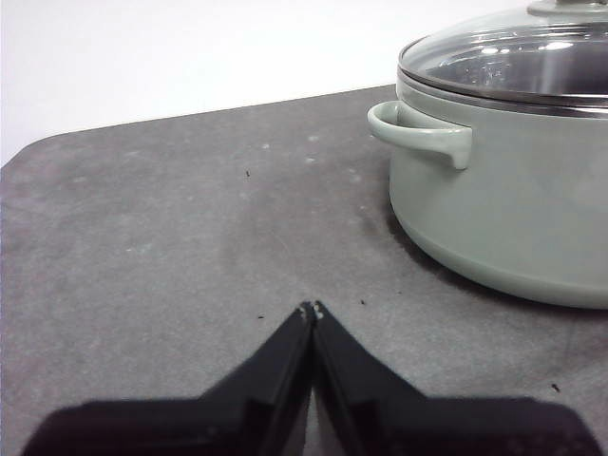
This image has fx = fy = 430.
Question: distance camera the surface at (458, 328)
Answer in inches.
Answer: It's 11.0 inches away.

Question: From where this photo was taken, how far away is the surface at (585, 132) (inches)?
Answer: About 8.1 inches.

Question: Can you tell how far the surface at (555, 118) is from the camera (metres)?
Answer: Looks like 0.210 metres.

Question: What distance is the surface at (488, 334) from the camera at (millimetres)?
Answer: The depth is 271 millimetres.

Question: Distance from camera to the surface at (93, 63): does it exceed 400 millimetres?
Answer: Yes.

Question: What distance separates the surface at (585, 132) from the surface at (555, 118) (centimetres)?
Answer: Somewhere around 1.5 centimetres.

